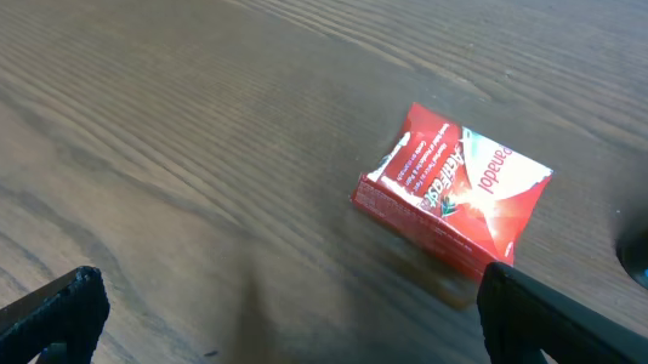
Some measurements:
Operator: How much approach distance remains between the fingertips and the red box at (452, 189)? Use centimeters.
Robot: Still 10.1 cm.
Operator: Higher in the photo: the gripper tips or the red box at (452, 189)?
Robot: In the photo, the red box at (452, 189) appears higher than the gripper tips.
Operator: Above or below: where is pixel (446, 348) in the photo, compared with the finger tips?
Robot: Pixel (446, 348) appears below the finger tips in the photo.
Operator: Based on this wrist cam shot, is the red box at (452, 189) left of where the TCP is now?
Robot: no
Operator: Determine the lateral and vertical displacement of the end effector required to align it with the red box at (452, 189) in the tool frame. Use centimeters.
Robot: It's 8.8 cm right and 3.7 cm down.
